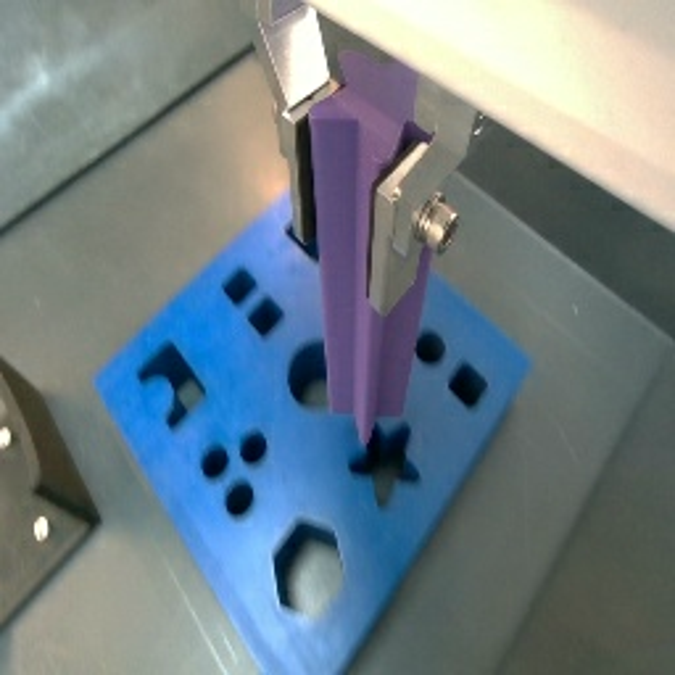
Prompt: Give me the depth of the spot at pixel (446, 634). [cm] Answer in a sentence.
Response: The spot at pixel (446, 634) has a depth from the camera of 26.7 cm.

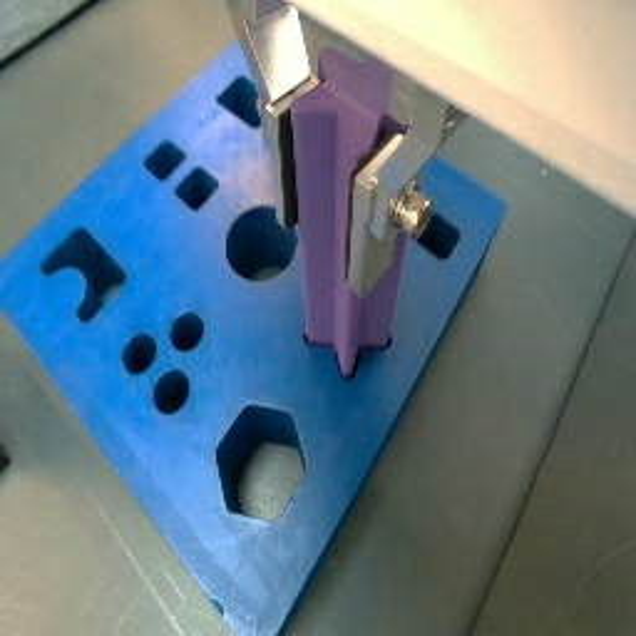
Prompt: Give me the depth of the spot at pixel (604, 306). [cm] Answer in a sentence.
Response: The spot at pixel (604, 306) has a depth from the camera of 24.8 cm.

